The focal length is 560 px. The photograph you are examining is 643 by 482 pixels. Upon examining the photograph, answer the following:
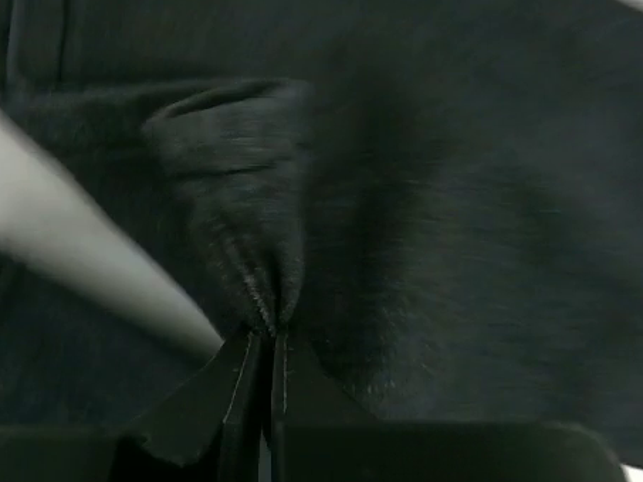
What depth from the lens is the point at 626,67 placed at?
186 millimetres

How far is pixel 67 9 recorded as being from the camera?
155mm

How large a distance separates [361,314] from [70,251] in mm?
92

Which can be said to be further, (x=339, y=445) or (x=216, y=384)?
(x=216, y=384)

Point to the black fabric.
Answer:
(515,180)

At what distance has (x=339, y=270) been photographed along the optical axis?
0.170 m

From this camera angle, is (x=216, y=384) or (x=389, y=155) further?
(x=389, y=155)

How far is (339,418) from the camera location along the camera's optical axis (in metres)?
0.081

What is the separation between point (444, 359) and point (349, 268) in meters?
0.047

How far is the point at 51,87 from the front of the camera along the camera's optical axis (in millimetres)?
155

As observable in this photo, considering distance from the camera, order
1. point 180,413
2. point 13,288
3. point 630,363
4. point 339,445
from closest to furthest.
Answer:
point 339,445, point 180,413, point 13,288, point 630,363

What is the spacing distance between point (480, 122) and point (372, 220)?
4.6cm

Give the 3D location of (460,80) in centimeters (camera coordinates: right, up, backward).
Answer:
(4.2, 5.0, -17.4)

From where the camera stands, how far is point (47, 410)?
0.161 m

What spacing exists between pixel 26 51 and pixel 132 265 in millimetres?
67

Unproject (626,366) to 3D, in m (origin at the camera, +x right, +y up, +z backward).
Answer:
(0.110, -0.045, -0.203)

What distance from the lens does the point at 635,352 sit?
20.3 centimetres

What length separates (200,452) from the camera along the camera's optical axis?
0.064 m
